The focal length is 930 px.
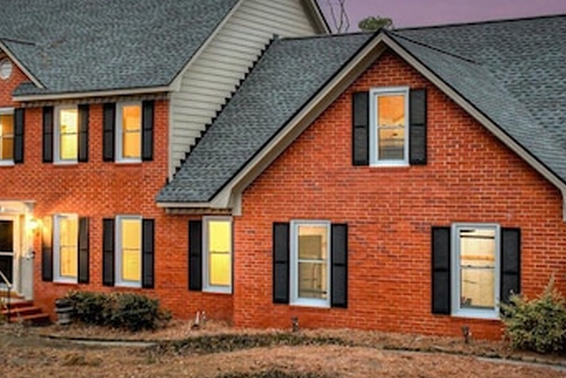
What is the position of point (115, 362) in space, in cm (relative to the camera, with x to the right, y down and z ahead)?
(-288, 296, 1610)

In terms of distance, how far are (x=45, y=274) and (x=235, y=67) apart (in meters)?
7.66

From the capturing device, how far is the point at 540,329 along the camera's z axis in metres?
16.7

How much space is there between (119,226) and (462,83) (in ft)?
33.0

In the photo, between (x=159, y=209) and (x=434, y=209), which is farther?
(x=159, y=209)

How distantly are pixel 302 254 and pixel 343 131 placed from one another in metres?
2.84

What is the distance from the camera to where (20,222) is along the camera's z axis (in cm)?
2622

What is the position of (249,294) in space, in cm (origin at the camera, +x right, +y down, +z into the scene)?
(-75, 232, 2075)

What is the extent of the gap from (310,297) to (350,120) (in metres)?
3.92

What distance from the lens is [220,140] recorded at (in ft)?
78.0

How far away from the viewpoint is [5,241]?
26.7 metres

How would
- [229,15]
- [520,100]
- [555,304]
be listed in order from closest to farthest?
[555,304], [520,100], [229,15]

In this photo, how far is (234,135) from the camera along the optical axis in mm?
23698

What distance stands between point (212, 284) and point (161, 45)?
6788 mm

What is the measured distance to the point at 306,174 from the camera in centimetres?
2013

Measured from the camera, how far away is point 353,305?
19502 millimetres

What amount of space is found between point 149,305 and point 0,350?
4.20 m

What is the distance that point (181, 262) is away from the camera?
2294cm

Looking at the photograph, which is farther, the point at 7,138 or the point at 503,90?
the point at 7,138

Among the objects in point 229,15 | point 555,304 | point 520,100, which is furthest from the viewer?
point 229,15

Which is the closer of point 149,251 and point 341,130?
point 341,130

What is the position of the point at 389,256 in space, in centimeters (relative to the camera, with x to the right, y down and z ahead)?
(217, 136, 1913)

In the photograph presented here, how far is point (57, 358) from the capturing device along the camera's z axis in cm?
1691
